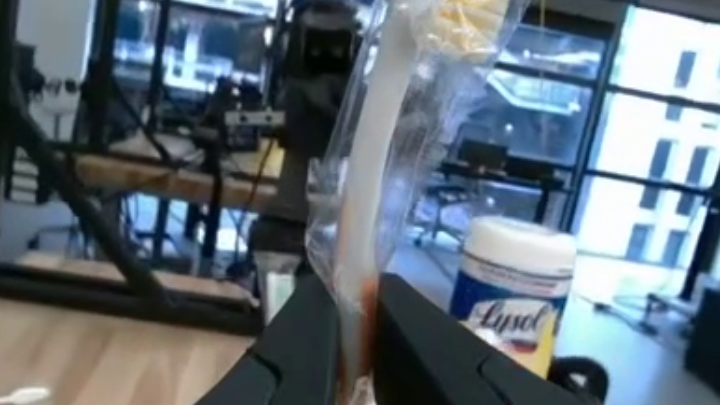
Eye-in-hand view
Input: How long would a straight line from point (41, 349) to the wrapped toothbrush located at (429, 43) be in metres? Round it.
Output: ~0.6 m.
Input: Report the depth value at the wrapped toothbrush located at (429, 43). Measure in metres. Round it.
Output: ~0.1 m.
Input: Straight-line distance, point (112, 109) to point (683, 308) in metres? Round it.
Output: ~3.6 m.
